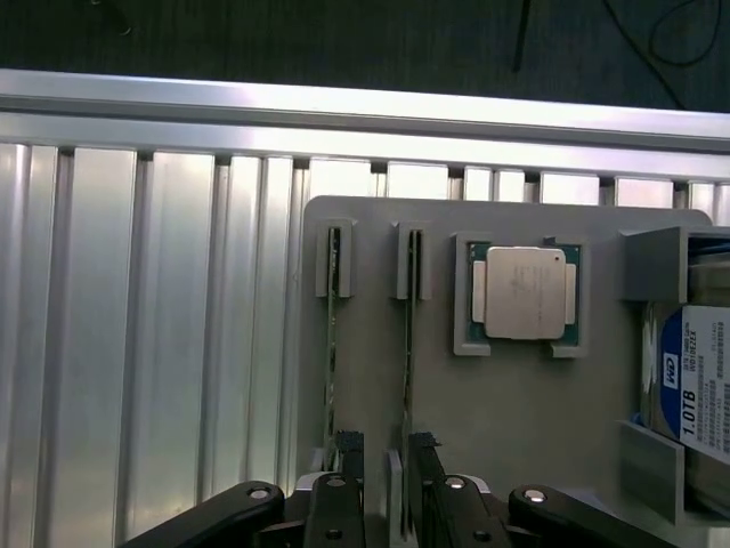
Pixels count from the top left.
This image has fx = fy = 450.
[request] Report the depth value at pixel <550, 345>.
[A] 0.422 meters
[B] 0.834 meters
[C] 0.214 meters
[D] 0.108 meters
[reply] C
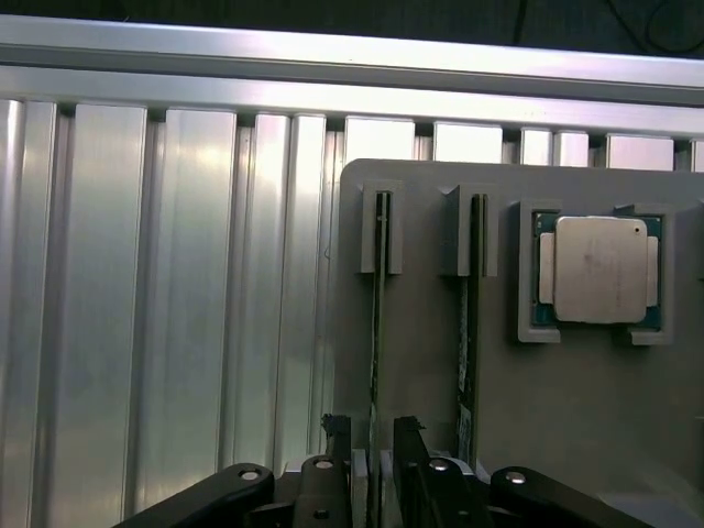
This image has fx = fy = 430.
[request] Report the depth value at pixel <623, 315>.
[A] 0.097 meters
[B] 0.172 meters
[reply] B
